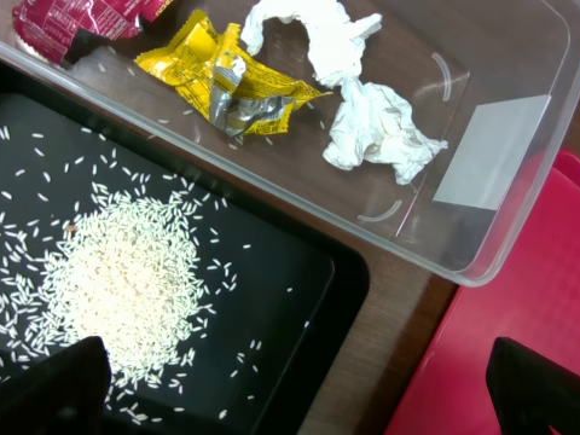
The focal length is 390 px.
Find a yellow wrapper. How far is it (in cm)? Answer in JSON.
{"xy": [195, 64], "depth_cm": 24.7}
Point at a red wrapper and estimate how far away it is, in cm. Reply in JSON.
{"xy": [50, 19], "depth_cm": 21.4}
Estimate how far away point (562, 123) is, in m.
0.233
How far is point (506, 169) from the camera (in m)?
0.243
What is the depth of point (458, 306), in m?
0.334
